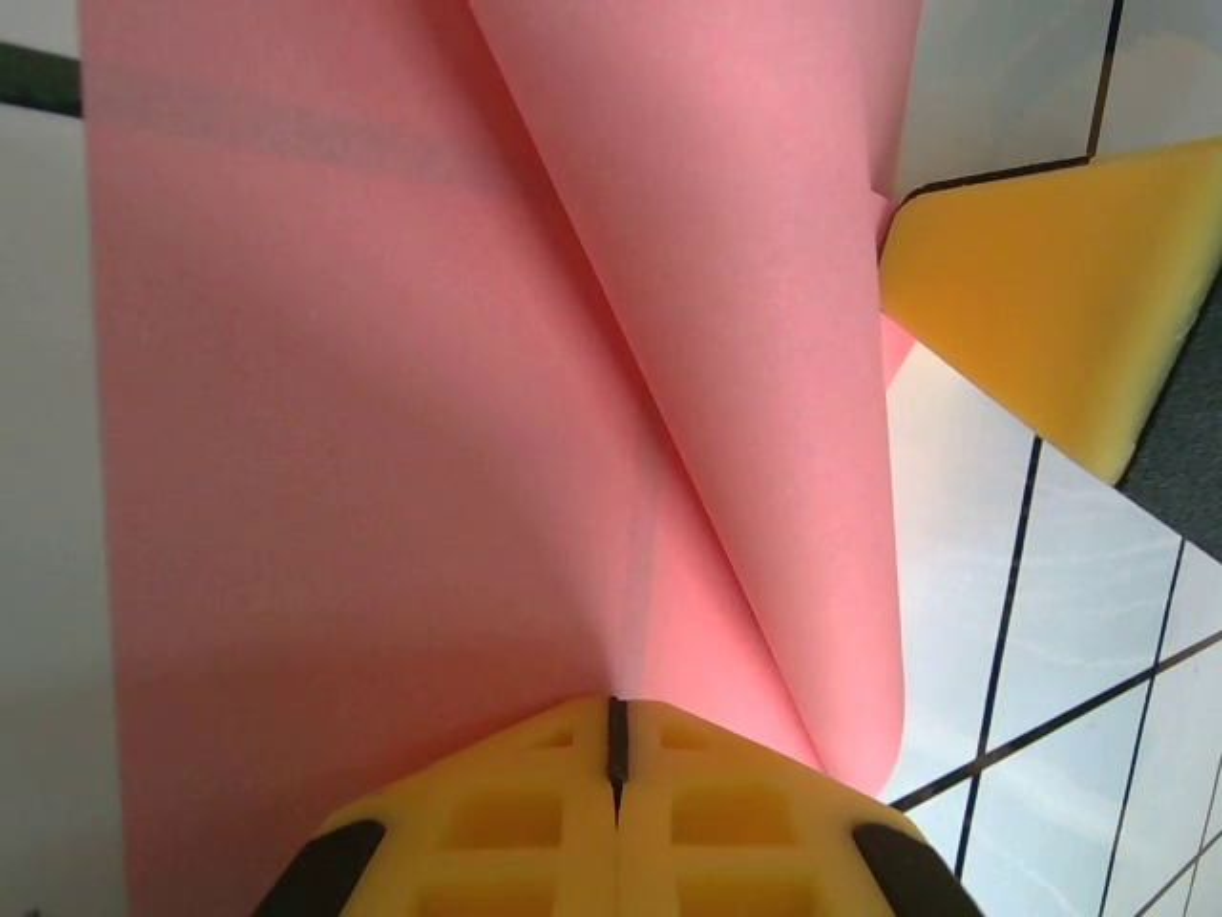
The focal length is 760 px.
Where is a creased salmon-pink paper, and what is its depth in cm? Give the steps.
Location: (422, 501)
Edge pixels: (105, 458), (884, 458)
Apparent span = 884 − 105 = 779 px
Actual span ≈ 8.2 cm
Distance from the camera = focal length × actual span ÷ apparent span = 760 × 8.2 ÷ 779 = 8.0 cm
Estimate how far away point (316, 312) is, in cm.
6.4
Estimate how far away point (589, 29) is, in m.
0.06
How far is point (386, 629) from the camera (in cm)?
7.6
